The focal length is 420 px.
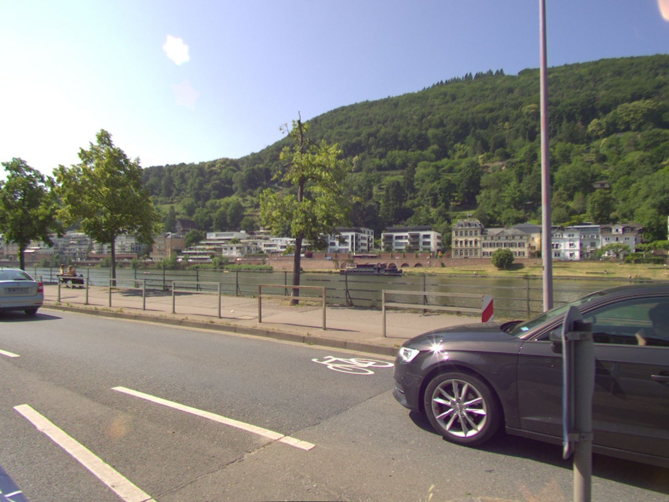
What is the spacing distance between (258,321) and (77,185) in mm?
13434

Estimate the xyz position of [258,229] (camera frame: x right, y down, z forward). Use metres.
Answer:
(-2.62, -0.72, 14.24)

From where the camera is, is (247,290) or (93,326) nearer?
(93,326)

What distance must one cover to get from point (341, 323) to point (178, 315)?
17.8ft

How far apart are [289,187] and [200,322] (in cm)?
495

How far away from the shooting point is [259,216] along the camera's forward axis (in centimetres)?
1384

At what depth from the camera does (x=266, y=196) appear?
14846 mm

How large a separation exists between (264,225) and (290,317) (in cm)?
325

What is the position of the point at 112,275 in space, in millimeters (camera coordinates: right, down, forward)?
(-11389, 1226, 20765)

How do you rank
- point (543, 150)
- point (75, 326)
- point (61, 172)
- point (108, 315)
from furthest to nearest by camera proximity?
point (61, 172)
point (108, 315)
point (75, 326)
point (543, 150)

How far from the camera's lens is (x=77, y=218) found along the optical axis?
18.9m

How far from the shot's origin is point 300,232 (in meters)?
13.1

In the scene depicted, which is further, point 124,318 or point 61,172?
point 61,172

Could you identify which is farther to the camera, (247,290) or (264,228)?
(247,290)

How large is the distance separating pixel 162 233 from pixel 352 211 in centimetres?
1337

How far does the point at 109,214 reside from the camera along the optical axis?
20.5m

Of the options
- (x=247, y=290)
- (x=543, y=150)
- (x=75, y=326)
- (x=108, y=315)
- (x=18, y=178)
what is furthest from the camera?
(x=18, y=178)

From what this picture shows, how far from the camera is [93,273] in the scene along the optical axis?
926 inches

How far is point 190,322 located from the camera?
11.2 metres

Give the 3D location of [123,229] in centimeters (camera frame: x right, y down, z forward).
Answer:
(-1101, -108, 2120)

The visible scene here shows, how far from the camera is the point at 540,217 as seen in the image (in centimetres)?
665

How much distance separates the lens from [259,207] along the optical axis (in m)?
14.5

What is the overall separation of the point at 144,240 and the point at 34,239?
11538 millimetres
